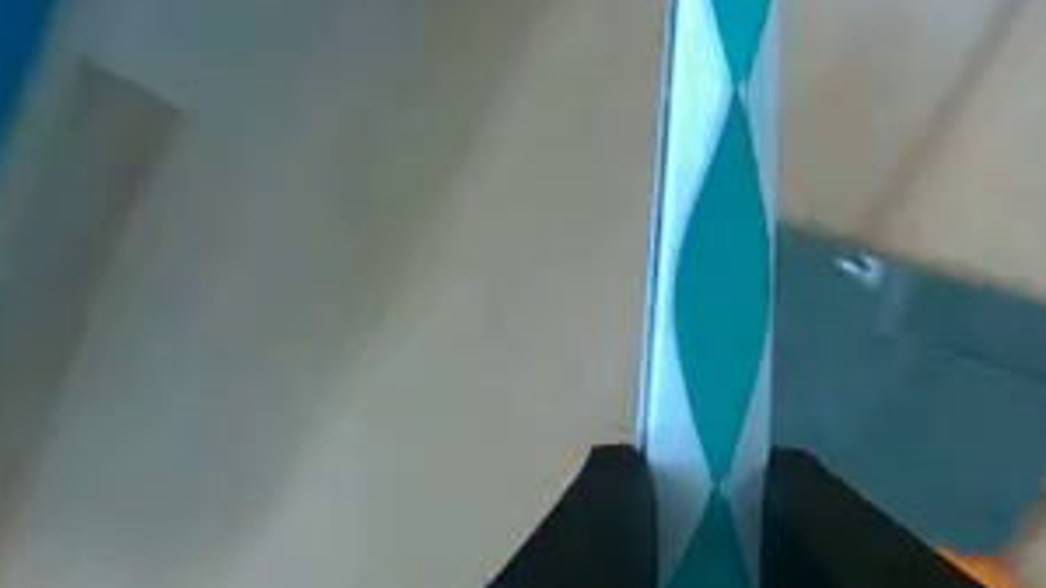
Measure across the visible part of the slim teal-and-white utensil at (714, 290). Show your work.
Real span ≈ 1.1 cm
Opposite edges: (648, 288), (774, 292)
Span in the image = √((774 − 648)² + (292 − 288)²) = 126 px
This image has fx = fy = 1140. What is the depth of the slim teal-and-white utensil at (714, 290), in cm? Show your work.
Depth = focal length × real span ÷ span in the image = 1140 × 1.1 ÷ 126 = 10.0 cm
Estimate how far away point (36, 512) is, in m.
0.277
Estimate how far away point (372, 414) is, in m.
0.265
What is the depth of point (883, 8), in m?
0.231
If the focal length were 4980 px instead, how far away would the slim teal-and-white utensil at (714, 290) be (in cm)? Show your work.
Depth = focal length × real span ÷ span in the image = 4980 × 1.1 ÷ 126 = 43.5 cm
